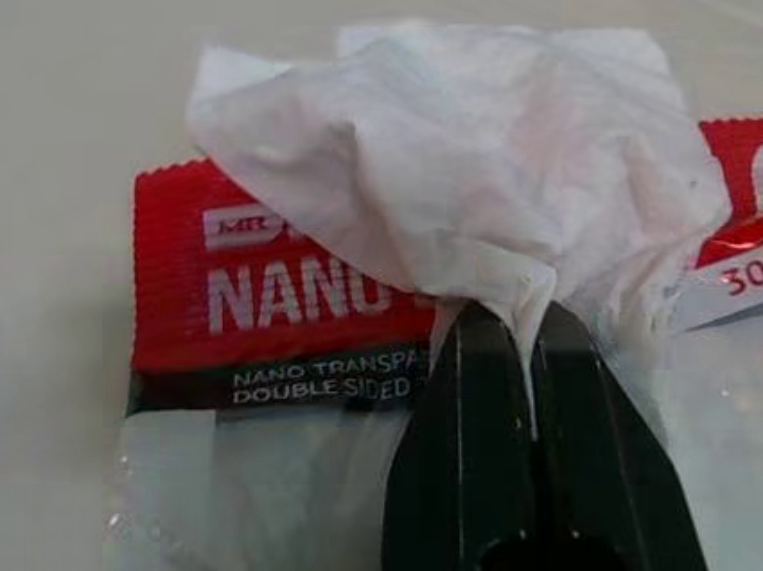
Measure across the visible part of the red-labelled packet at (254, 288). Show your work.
Physical span ≈ 3.9 cm
Opposite edges: (134, 285), (400, 292)
Span in the image = √((400 - 134)² + (292 - 285)²) = 266 px
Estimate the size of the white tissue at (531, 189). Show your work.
Physical span ≈ 7.6 cm
Opposite edges: (237, 181), (725, 195)
Span in the image = √((725 - 237)² + (195 - 181)²) = 488 px
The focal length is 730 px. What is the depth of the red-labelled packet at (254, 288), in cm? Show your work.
Depth = focal length × physical span / span in the image = 730 × 3.9 / 266 = 10.7 cm
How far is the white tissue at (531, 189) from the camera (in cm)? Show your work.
Depth = focal length × physical span / span in the image = 730 × 7.6 / 488 = 11.4 cm
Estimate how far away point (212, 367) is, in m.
0.10
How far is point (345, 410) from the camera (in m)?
0.10
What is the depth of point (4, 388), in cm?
11.6
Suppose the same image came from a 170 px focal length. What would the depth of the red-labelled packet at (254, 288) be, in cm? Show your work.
Depth = focal length × physical span / span in the image = 170 × 3.9 / 266 = 2.5 cm
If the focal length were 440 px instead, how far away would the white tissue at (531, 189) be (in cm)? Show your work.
Depth = focal length × physical span / span in the image = 440 × 7.6 / 488 = 6.9 cm
